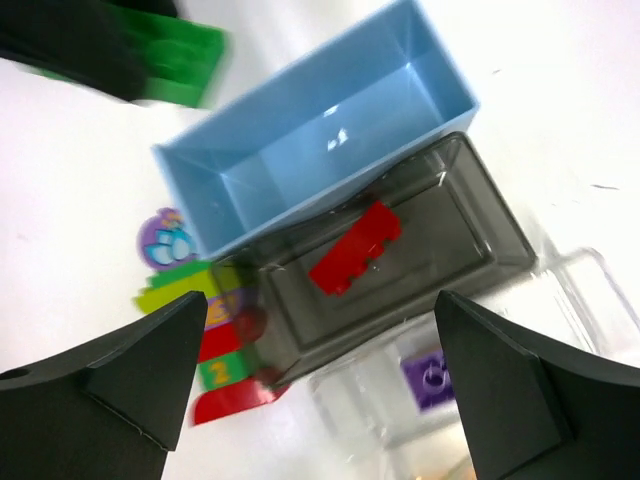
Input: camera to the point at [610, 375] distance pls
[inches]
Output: 2.8in
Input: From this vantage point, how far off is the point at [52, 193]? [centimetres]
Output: 32.9cm
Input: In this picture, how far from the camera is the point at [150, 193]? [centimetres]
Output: 30.9cm
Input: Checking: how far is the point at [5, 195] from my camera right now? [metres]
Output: 0.339m
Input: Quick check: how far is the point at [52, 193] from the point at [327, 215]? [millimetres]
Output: 246mm
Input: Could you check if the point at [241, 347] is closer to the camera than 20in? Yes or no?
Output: yes
